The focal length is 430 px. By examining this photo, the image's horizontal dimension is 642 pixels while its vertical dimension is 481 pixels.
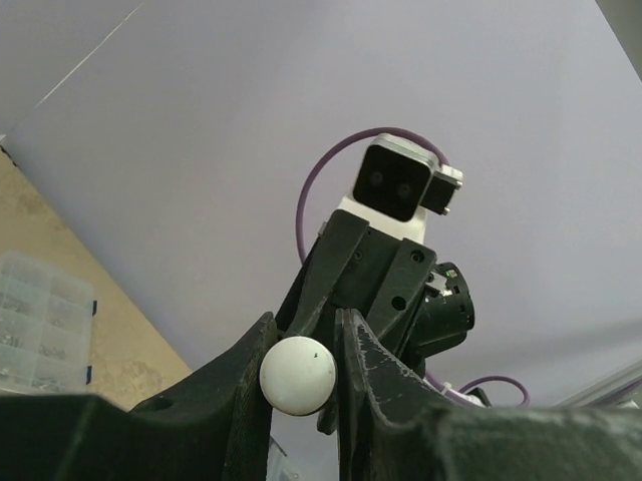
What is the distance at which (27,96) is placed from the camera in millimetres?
768

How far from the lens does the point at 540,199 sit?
714 millimetres

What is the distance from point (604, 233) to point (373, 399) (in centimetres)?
79.6

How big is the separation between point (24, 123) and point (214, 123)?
0.37 meters

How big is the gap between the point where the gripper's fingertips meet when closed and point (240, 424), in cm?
7.0

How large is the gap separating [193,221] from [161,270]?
0.12m

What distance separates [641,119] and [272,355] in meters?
0.79

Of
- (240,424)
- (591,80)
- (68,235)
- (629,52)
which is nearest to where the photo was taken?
(240,424)

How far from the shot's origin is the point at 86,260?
2.577ft

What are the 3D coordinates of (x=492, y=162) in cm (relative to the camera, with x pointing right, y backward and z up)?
(28.7, -71.1, 13.0)

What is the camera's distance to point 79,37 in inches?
28.28

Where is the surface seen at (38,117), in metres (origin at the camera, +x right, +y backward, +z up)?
(-0.520, -0.809, 0.226)

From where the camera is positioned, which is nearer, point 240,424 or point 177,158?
point 240,424

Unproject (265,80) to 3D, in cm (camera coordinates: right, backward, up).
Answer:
(-9.4, -73.6, 27.1)

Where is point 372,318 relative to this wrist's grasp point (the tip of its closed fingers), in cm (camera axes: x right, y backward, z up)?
(2.8, -6.0, -1.2)

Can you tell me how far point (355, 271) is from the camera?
22.6cm

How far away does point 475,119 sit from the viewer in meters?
0.70

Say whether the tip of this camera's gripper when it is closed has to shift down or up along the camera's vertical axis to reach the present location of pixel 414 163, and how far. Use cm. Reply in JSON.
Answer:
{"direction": "up", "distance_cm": 7.0}

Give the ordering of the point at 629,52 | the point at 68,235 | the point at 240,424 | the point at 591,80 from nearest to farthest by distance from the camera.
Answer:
the point at 240,424, the point at 591,80, the point at 68,235, the point at 629,52

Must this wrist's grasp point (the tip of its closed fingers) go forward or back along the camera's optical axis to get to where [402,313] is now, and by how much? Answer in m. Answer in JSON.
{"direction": "forward", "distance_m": 0.066}

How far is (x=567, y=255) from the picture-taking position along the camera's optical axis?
2.391ft

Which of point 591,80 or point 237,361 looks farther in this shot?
point 591,80

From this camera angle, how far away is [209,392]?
7.7cm

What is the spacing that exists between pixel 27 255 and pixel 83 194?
180 mm

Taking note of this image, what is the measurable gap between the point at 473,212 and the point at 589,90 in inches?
10.17

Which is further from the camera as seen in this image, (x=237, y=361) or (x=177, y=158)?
(x=177, y=158)

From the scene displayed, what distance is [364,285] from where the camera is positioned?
0.22 metres
